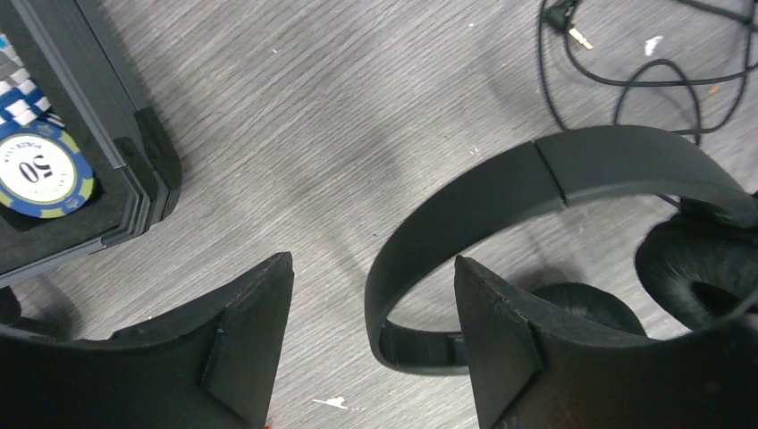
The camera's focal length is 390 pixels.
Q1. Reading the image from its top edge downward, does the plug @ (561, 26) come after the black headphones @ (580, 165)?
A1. no

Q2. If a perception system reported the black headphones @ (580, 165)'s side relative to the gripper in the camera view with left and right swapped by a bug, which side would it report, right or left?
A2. left

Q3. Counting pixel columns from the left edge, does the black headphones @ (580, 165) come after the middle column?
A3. yes

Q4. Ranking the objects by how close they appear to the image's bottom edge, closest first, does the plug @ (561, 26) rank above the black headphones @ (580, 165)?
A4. no

